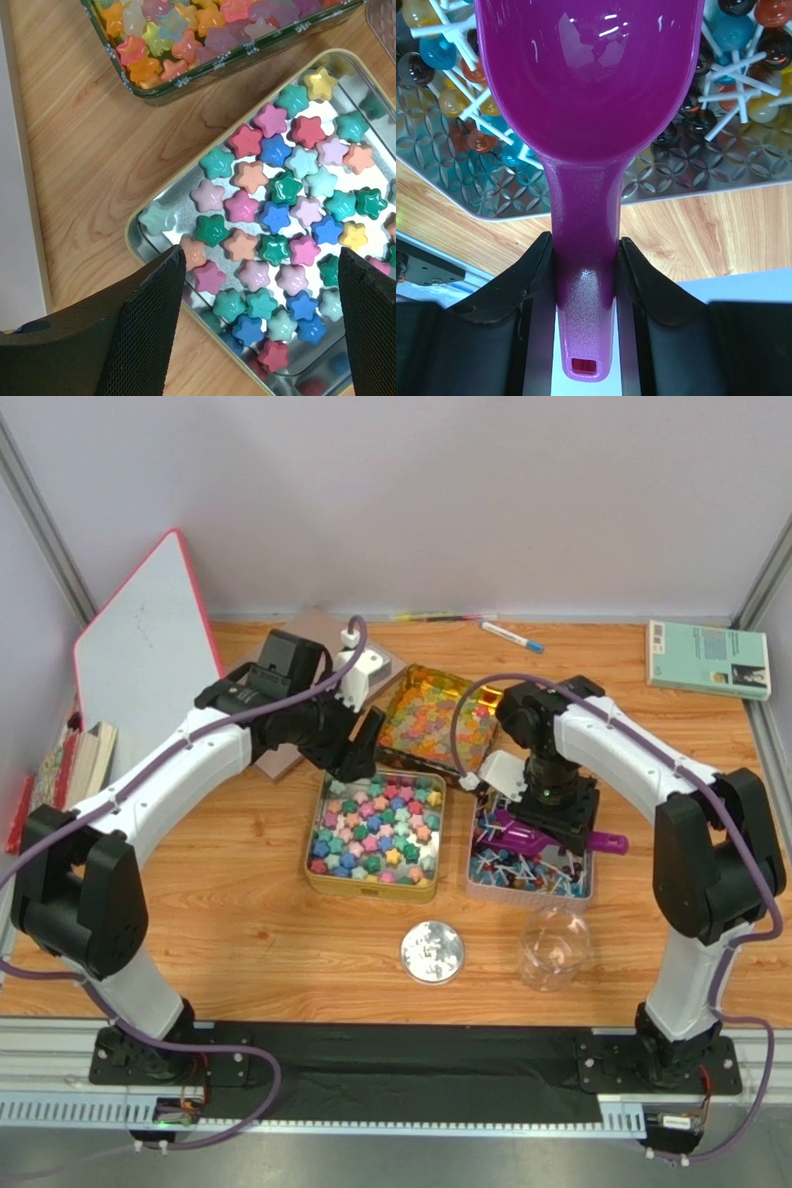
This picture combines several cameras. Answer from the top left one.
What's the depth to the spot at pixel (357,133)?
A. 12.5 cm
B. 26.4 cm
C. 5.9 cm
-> B
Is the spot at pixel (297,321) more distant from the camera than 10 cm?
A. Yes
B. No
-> A
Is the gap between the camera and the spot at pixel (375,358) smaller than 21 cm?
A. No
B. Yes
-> B
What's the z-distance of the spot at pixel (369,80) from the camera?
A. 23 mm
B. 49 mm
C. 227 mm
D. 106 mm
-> C
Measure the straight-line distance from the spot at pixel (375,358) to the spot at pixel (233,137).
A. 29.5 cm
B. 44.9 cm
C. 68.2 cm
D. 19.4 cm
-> D
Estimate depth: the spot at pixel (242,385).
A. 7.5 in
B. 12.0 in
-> B
